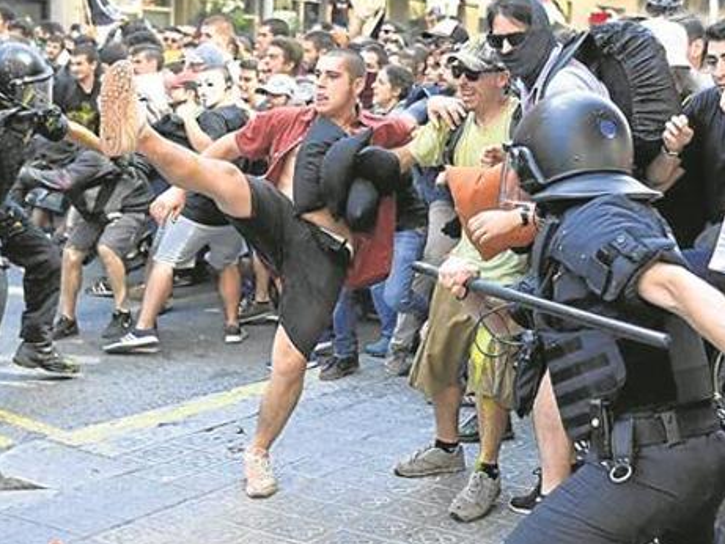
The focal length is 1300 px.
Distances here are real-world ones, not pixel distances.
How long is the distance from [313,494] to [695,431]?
8.35 ft

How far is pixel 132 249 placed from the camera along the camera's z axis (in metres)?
9.06

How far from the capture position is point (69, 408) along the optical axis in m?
7.21

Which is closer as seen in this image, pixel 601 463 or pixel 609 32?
pixel 601 463

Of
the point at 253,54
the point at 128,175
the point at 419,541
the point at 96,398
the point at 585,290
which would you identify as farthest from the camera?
the point at 253,54

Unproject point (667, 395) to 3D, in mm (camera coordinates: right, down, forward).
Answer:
(805, 325, 3399)

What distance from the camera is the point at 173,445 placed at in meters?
6.30

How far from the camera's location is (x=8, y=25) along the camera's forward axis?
1486 cm

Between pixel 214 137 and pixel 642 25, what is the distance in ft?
14.1

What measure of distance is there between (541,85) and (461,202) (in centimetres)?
55

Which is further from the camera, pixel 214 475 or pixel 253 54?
pixel 253 54

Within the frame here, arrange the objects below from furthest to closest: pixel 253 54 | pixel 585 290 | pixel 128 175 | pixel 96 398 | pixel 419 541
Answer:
pixel 253 54 → pixel 128 175 → pixel 96 398 → pixel 419 541 → pixel 585 290

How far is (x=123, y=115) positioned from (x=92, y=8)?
348 inches

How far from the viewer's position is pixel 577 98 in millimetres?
3516

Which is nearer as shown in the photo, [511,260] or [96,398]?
[511,260]

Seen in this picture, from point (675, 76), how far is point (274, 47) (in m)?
5.50

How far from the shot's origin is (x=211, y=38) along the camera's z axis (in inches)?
508

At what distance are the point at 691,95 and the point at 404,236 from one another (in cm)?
264

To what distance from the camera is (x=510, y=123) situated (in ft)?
19.0

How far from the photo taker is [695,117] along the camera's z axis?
5530 millimetres

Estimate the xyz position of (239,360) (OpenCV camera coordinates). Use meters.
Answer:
(-0.80, 0.58, 8.46)

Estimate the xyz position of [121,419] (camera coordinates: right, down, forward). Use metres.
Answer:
(-1.30, 0.79, 7.01)

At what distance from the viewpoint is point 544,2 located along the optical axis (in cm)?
642
